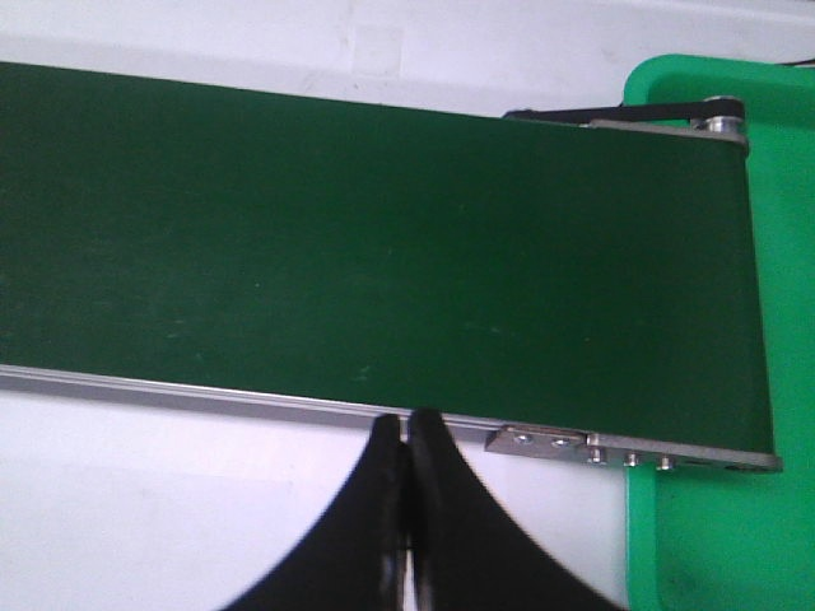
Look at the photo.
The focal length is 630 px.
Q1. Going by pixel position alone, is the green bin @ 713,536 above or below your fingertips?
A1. below

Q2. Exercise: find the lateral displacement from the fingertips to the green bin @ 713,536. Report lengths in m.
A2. 0.15 to the right

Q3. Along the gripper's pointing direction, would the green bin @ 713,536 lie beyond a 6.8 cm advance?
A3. yes

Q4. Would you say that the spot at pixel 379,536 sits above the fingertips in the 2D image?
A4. no

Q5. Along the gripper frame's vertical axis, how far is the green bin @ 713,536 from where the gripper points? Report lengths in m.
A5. 0.15 down

